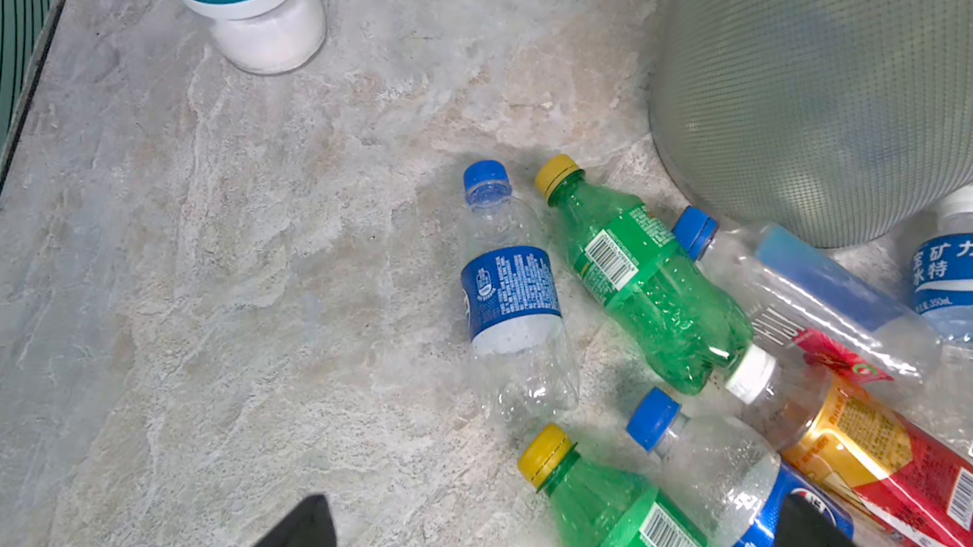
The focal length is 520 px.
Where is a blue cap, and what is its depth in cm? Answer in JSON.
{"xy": [654, 413], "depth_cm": 29.0}
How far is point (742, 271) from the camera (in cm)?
32.2
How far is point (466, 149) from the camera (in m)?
0.394
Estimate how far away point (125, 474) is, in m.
0.295
